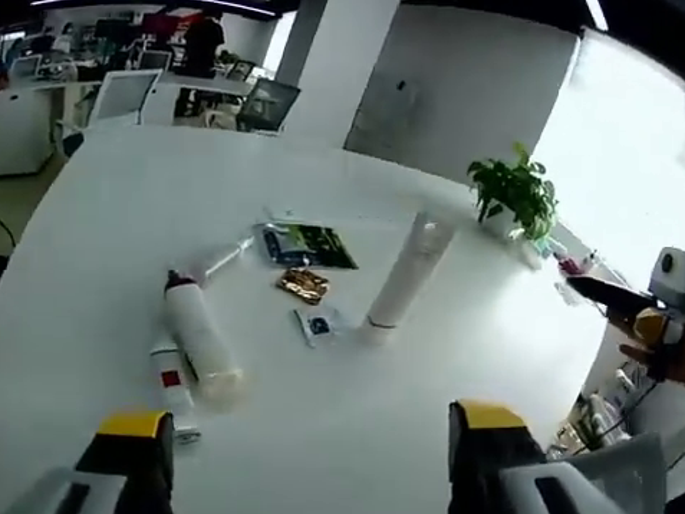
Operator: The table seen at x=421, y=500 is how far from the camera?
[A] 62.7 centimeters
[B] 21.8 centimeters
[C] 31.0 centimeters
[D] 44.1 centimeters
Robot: B
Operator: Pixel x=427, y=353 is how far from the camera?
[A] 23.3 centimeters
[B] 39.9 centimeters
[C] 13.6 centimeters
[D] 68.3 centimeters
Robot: B
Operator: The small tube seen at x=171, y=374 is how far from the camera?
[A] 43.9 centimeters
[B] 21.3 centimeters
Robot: B
